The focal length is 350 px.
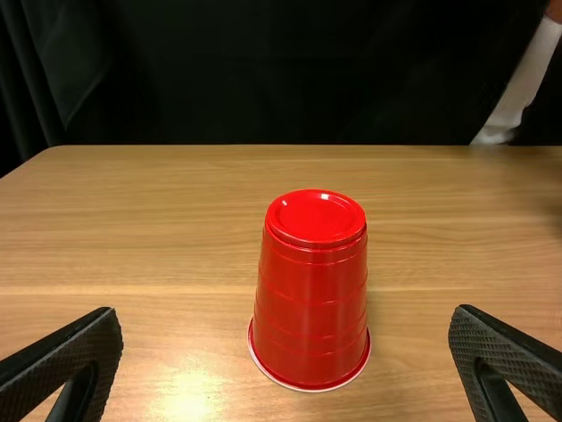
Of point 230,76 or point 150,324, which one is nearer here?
point 150,324

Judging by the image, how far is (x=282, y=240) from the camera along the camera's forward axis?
20.1 cm

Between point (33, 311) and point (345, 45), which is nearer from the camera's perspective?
point (33, 311)

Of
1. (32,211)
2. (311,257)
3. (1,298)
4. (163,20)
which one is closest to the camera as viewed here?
(311,257)

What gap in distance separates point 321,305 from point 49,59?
0.672 m

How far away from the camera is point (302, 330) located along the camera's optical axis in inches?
8.52

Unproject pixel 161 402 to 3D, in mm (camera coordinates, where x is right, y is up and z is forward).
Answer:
(-78, -126, 228)

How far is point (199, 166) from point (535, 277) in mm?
445

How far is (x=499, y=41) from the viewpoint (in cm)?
54.6

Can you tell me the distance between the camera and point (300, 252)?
0.197 meters

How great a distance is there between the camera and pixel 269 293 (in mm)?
219

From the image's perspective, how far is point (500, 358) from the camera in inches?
2.55

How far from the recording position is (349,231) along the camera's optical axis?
20.4cm

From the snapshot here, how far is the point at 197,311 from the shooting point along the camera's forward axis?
294mm

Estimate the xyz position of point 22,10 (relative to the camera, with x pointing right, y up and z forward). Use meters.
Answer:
(-0.439, 0.342, 0.588)

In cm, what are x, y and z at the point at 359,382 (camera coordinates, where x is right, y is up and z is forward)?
(5.5, -11.9, 24.1)

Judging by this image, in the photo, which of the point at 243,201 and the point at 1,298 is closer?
the point at 1,298

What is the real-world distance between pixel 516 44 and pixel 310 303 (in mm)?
589

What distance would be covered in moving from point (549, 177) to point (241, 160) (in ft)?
1.528

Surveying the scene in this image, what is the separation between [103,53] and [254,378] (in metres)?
0.591

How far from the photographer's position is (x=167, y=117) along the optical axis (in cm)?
63.6

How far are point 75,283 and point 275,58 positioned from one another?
44.7 cm

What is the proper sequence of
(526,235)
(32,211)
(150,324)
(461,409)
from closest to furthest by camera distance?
(461,409)
(150,324)
(526,235)
(32,211)
